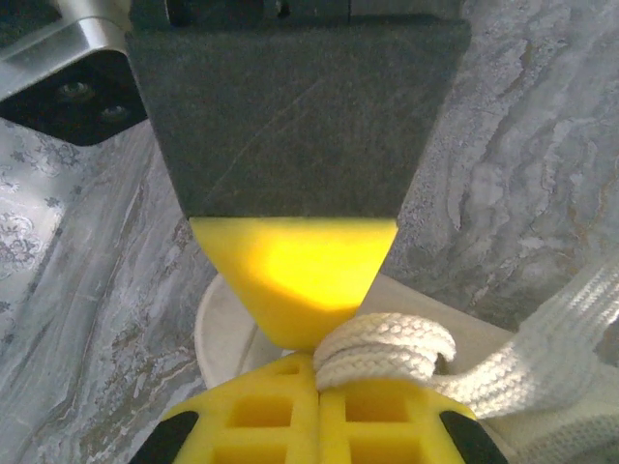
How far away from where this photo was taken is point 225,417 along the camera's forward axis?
0.06 meters

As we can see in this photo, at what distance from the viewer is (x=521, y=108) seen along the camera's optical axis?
0.20 metres

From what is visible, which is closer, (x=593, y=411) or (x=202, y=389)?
(x=593, y=411)

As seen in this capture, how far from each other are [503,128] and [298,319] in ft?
0.57

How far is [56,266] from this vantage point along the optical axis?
37.8cm

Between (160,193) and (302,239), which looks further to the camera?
(160,193)

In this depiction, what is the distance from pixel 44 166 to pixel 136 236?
0.18m

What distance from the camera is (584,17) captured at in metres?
0.20

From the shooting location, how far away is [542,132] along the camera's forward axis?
187 millimetres

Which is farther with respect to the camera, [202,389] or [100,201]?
[100,201]

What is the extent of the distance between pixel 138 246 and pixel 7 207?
176 millimetres

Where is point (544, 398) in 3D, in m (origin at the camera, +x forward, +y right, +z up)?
(0.084, 0.052, -0.037)

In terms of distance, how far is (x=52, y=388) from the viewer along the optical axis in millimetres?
302

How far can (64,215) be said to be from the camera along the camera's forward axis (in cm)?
41.7

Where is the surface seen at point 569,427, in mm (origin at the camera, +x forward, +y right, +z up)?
(77, 53, -40)

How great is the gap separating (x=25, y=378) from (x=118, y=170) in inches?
8.22

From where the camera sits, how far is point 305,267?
6.6 cm

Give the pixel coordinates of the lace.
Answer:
[387,350]
